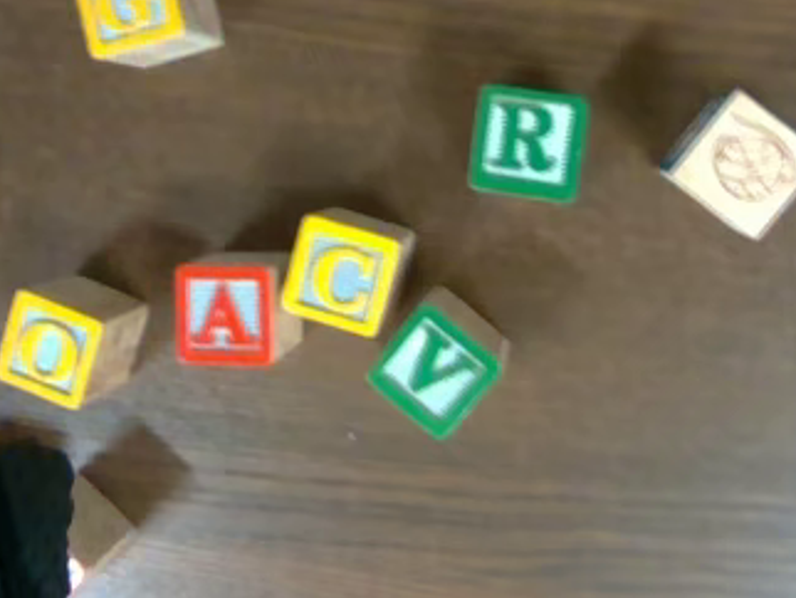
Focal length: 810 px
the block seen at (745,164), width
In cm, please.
Roughly 3.4 cm.
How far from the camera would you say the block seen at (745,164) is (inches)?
About 8.7 in from the camera.
